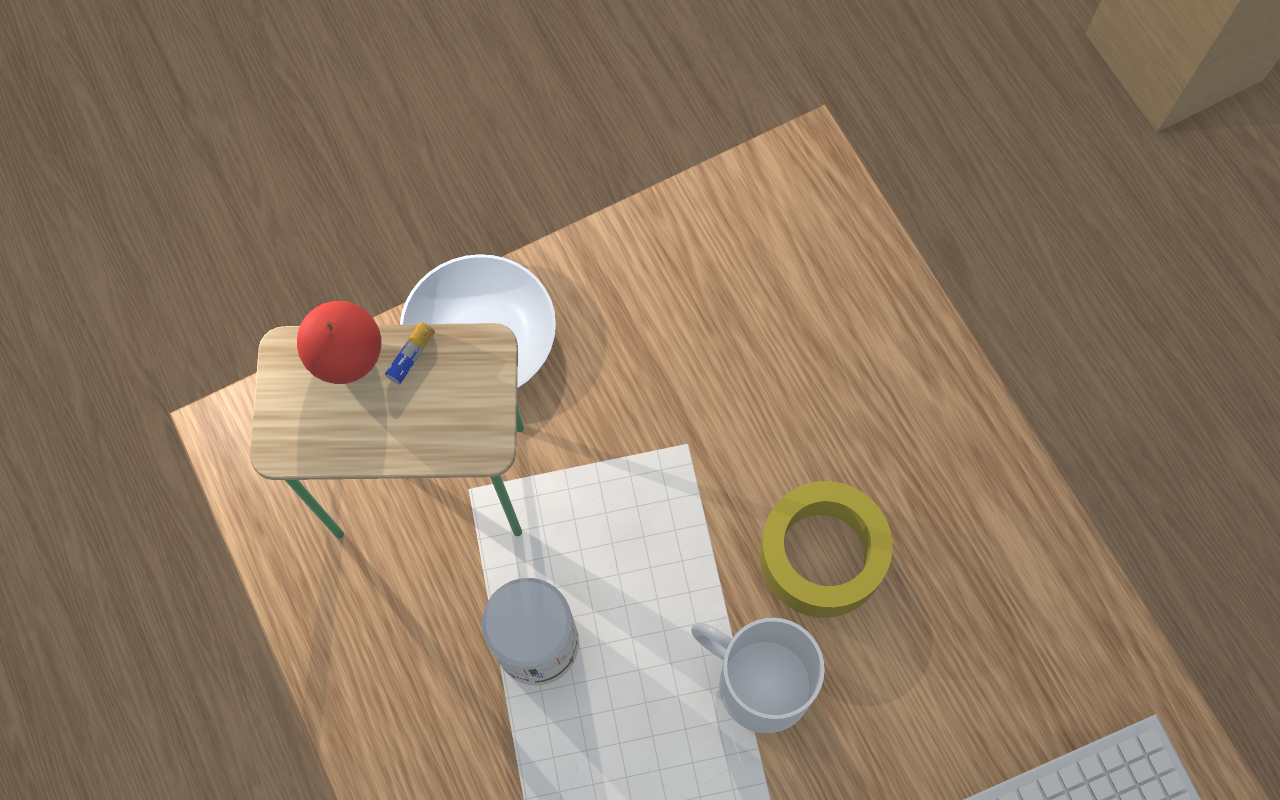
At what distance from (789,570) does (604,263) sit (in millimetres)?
358

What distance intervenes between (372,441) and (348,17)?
1.686m

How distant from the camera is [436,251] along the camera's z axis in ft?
8.071

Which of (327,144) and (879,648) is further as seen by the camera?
(327,144)

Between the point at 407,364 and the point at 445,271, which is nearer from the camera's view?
the point at 407,364

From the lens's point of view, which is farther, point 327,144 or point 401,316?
point 327,144

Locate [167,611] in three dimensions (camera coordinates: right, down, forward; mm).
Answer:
(-733, 328, 2268)

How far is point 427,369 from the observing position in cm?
113.8

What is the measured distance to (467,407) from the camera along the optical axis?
1.128 meters

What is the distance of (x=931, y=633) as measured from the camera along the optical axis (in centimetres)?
129.5

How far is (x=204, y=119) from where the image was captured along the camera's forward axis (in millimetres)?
2551

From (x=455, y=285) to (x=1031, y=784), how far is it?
687 millimetres

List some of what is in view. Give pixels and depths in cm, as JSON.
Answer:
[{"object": "mug", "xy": [766, 672], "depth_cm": 128.2}]

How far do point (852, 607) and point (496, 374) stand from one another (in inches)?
15.22

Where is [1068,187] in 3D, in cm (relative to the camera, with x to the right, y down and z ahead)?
(72.6, -36.0, 247.8)

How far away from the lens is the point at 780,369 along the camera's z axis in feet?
4.523

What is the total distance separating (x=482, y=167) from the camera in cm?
251.0

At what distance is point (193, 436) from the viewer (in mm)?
1367
